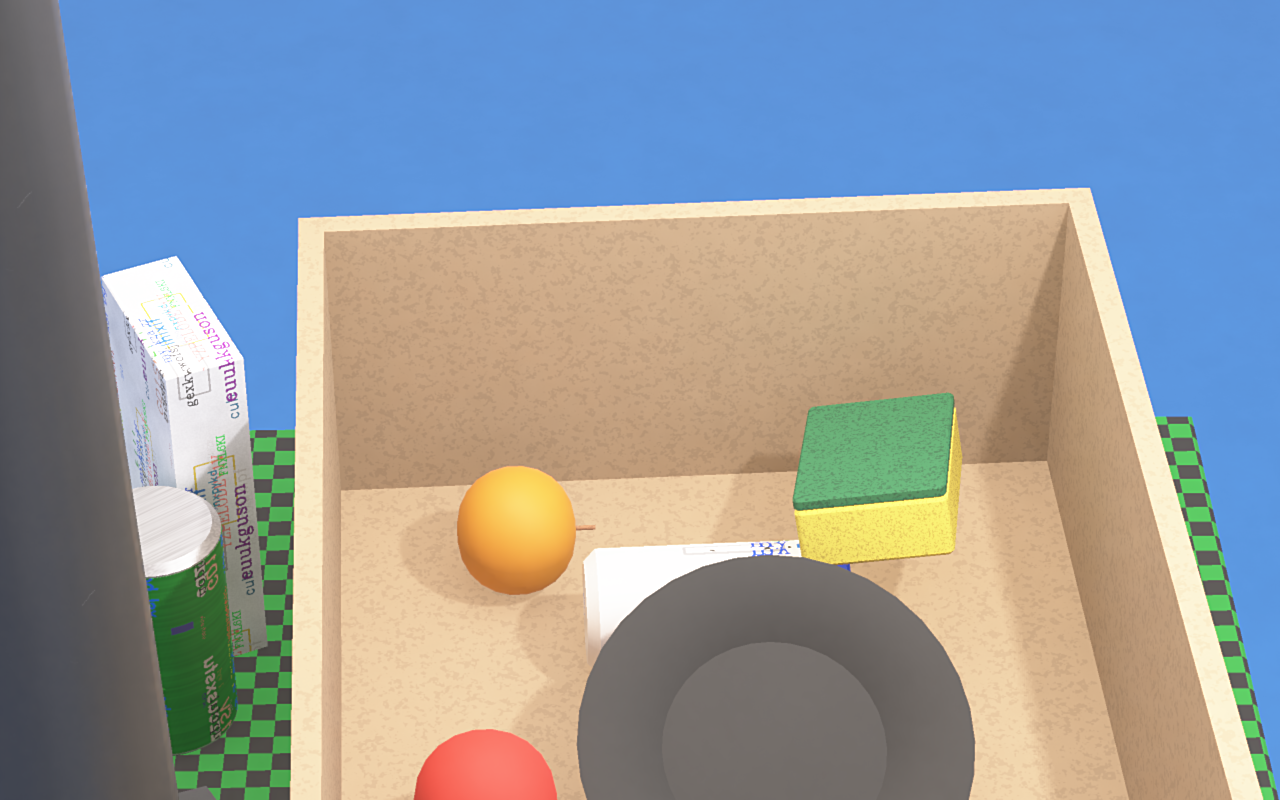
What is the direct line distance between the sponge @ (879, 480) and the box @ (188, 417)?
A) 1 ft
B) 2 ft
A
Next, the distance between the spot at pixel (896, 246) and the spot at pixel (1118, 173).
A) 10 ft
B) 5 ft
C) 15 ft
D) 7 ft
B
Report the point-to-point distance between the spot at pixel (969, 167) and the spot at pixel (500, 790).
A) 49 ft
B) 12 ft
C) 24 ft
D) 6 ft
D
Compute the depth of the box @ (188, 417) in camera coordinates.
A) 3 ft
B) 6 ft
B
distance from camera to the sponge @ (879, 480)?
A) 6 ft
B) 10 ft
A
